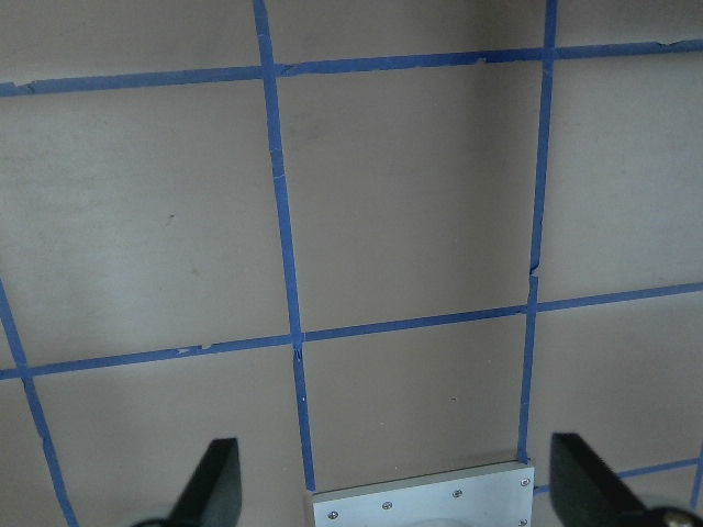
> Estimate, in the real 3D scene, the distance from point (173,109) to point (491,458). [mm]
approximately 486 mm
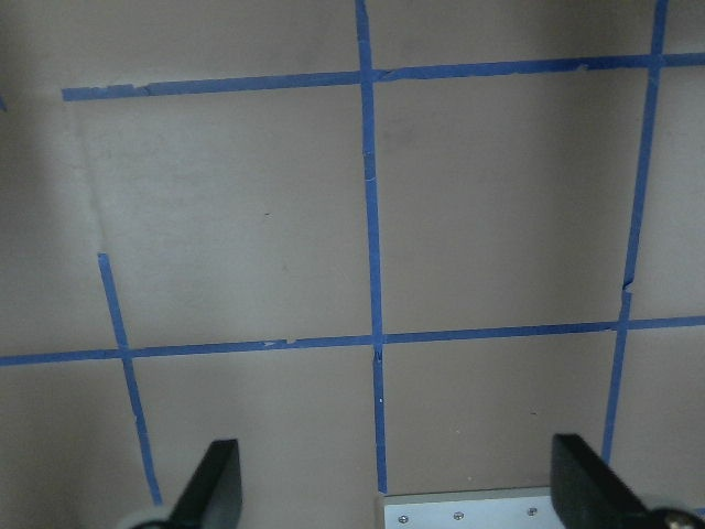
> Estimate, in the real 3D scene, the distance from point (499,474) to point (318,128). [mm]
approximately 407 mm
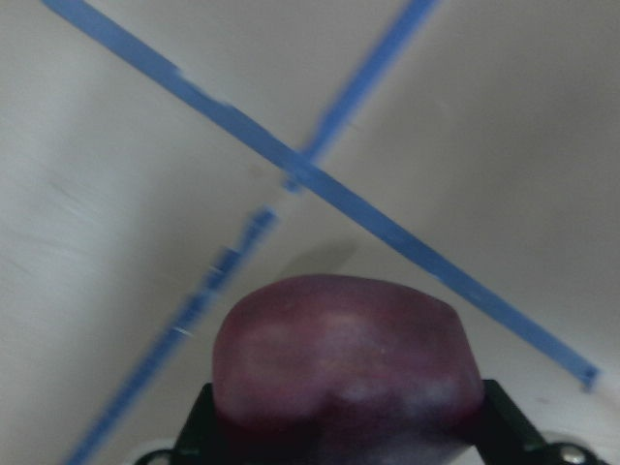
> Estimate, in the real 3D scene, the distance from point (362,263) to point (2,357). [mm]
approximately 170 mm
